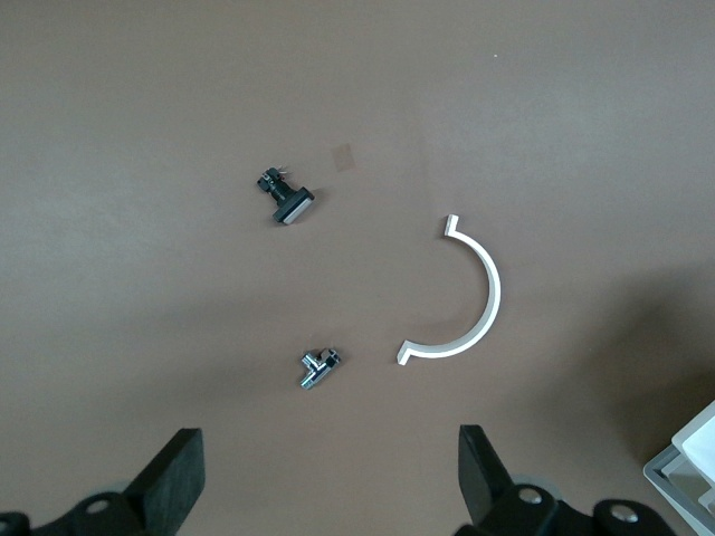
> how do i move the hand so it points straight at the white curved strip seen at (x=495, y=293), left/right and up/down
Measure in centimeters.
17.5 cm right, 0.5 cm up
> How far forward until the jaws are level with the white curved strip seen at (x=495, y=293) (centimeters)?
37.0 cm
